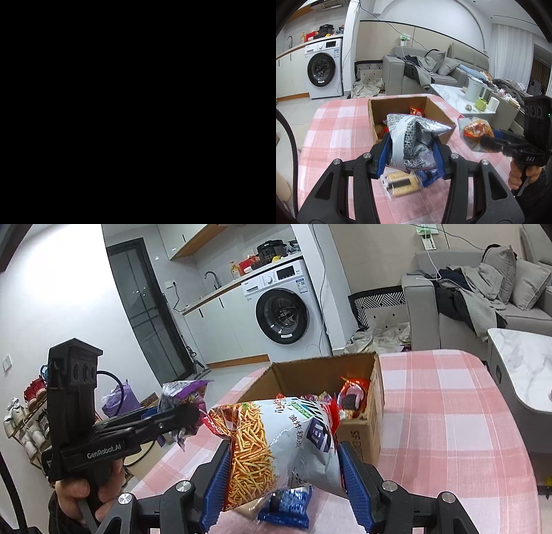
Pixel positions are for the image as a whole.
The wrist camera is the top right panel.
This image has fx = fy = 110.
the pink checked cloth near column 336, row 131 or the marble side table near column 450, row 96 nearer to camera The pink checked cloth
the spot at column 416, row 86 or the open cardboard box near column 436, row 110 nearer to camera The open cardboard box near column 436, row 110
the spot at column 357, row 75 or the spot at column 482, row 68 nearer to camera The spot at column 357, row 75
the spot at column 447, row 104 or the spot at column 492, row 91 nearer to camera The spot at column 447, row 104
the spot at column 392, row 85 or the spot at column 392, row 138 nearer to camera The spot at column 392, row 138
Could you work out the distance between the open cardboard box near column 436, row 110 and the spot at column 392, row 85? 1.215 m
Quick check: how far is the marble side table near column 450, row 96 from the pink checked cloth near column 336, row 131? 1.079 m
How far would I have to move to get from the spot at column 482, row 68 to the spot at column 447, row 104 in a straight line? 3.782 m
